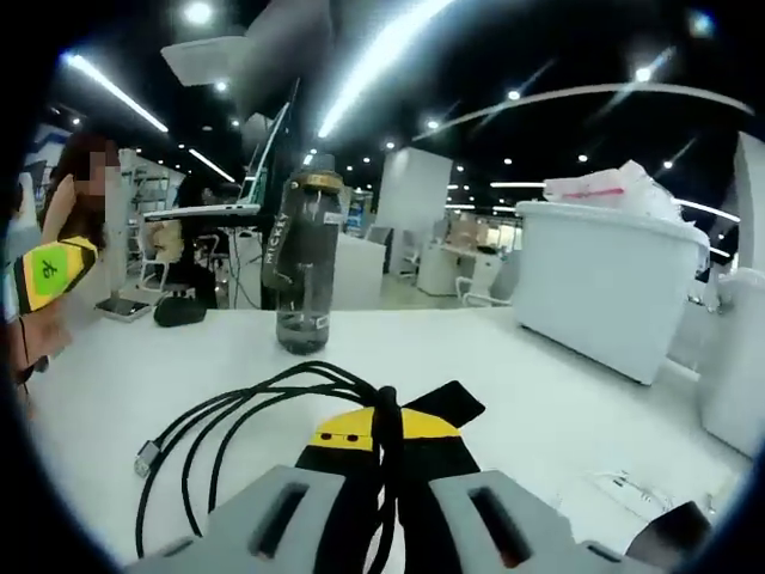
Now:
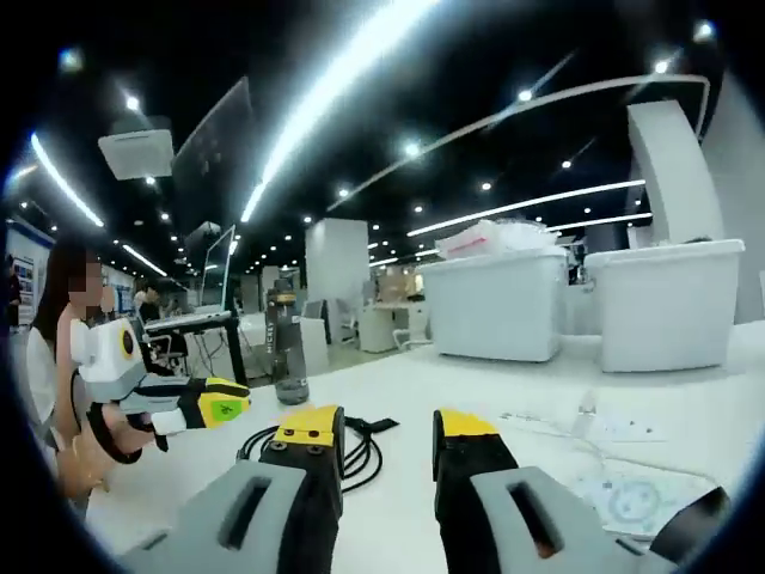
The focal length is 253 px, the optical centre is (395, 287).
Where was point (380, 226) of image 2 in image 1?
[465, 169]
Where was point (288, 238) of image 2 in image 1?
[367, 161]
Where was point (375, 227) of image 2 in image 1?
[459, 169]
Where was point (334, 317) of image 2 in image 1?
[397, 247]
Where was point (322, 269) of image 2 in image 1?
[396, 198]
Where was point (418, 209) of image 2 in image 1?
[508, 161]
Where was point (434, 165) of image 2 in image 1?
[532, 119]
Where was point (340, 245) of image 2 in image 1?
[419, 178]
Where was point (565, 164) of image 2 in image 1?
[667, 164]
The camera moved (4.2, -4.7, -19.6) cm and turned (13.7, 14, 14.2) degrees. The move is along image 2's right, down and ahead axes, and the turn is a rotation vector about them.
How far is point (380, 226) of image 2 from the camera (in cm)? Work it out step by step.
Match in image 1: (465, 169)
Lens distortion: too large to triangulate
Depth ≈ 559.9 cm
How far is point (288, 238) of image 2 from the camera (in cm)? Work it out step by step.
Match in image 1: (367, 161)
Lens distortion: too large to triangulate
Depth ≈ 527.3 cm
